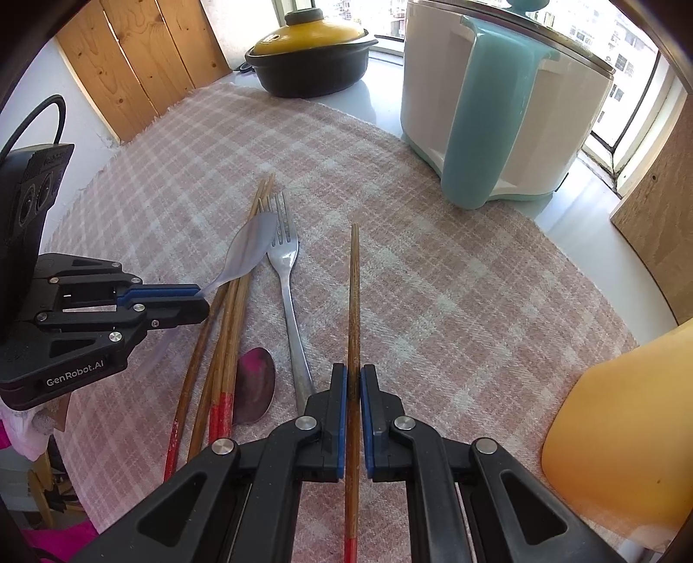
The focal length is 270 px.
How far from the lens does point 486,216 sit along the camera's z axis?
0.18 m

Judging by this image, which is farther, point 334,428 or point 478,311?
point 478,311

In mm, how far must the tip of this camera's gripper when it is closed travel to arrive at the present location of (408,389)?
38

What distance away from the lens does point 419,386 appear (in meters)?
0.14

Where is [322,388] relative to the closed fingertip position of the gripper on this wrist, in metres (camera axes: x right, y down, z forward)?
(-0.016, 0.014, 0.018)

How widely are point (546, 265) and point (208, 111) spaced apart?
462 millimetres

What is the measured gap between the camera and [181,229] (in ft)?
0.66

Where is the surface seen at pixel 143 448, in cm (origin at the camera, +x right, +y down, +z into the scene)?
(-16.0, 11.5, 13.7)

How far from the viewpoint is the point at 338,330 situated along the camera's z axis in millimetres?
159

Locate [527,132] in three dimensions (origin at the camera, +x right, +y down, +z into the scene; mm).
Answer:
(109, -103, 111)

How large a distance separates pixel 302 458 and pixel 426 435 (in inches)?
1.50

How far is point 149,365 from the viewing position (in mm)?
160

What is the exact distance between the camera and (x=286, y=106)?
0.26m

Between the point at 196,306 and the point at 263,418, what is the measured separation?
79 millimetres

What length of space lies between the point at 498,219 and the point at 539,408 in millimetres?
140

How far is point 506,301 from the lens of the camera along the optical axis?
0.15 meters

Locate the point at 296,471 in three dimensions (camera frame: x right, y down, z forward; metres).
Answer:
(-0.015, 0.048, 0.063)

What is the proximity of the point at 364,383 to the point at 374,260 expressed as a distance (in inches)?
3.59

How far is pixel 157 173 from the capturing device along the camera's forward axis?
242 mm

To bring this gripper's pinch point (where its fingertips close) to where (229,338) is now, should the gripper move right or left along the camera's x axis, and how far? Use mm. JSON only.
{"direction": "left", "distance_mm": 75}

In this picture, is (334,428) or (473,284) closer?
(334,428)

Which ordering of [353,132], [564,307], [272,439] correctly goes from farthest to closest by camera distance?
[353,132]
[564,307]
[272,439]

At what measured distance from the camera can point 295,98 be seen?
262 mm

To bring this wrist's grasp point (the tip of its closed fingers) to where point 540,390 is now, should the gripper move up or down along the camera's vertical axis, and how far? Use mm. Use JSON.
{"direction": "down", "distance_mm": 21}

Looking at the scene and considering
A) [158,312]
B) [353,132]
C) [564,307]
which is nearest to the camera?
[158,312]

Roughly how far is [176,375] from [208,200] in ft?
0.51

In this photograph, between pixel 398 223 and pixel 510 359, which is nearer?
pixel 510 359
